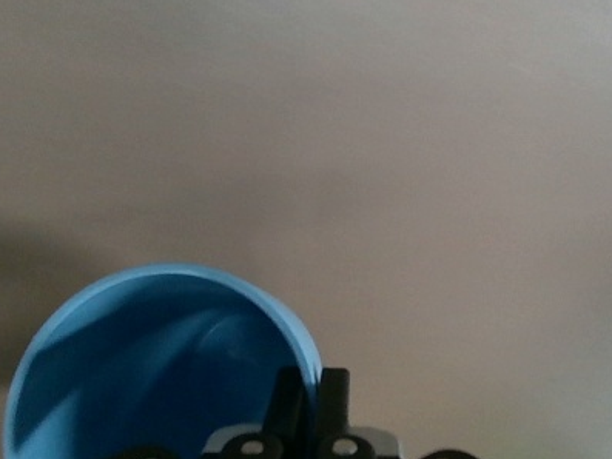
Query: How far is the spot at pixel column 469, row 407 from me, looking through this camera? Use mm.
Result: 509 millimetres, roughly.
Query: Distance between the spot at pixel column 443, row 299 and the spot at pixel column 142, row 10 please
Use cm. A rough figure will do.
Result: I get 29 centimetres.
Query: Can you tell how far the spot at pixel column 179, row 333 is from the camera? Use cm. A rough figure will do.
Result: 21 centimetres from the camera.
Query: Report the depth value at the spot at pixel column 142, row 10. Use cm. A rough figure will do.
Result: Estimated at 25 centimetres.
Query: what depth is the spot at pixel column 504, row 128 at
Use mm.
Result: It's about 407 millimetres away.
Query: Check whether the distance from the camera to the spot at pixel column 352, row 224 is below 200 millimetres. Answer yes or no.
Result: No.
